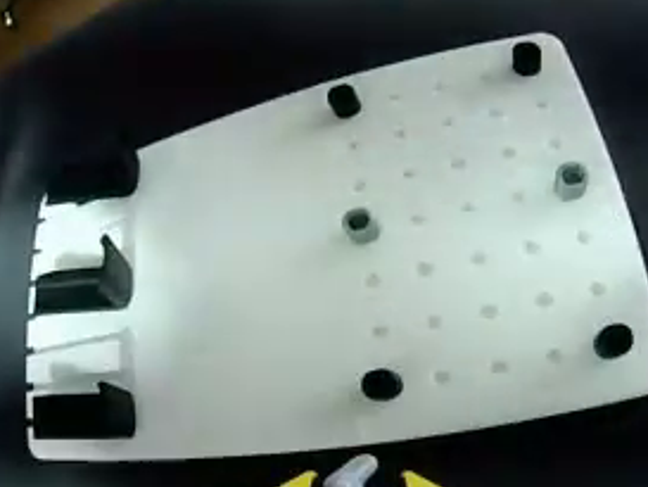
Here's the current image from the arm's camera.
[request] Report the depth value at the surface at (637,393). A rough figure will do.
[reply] 14 cm
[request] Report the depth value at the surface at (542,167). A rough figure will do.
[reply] 18 cm
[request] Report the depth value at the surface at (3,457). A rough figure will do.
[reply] 24 cm
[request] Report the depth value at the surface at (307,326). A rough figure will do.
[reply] 19 cm
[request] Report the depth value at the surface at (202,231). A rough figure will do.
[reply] 22 cm
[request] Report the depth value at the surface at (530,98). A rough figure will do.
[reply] 19 cm
